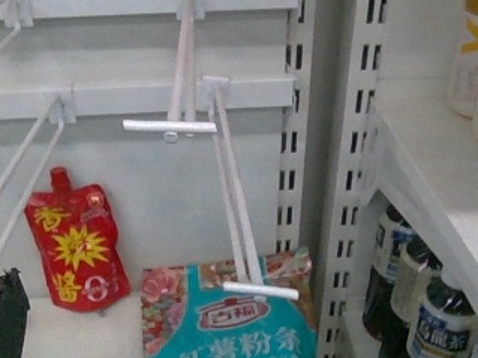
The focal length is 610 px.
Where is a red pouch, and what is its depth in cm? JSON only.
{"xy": [71, 220], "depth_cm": 65.7}
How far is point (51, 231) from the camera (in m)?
0.661
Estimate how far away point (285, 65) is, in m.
0.613
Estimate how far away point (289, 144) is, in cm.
66.5
